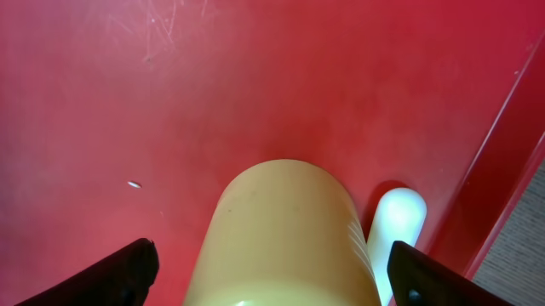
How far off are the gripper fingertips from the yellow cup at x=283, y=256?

19 mm

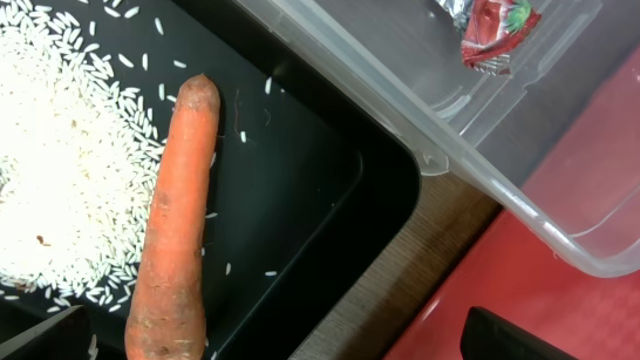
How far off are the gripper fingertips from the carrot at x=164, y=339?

97 mm

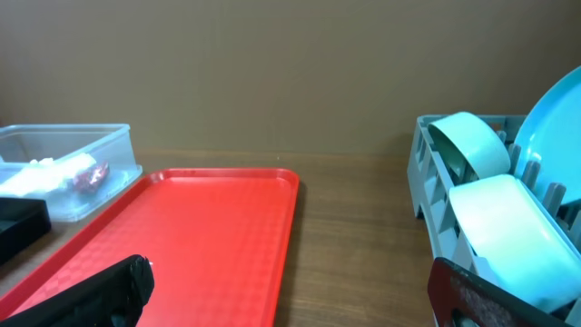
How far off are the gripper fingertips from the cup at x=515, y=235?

196 mm

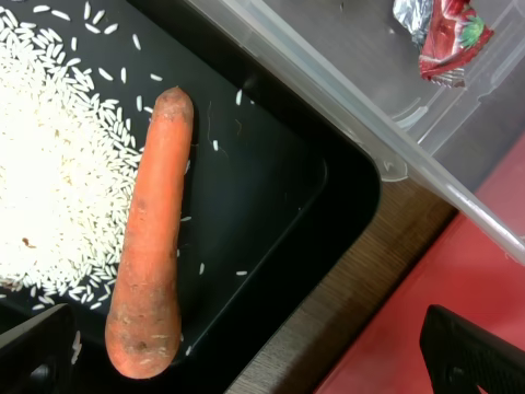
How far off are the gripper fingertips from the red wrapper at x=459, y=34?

154 mm

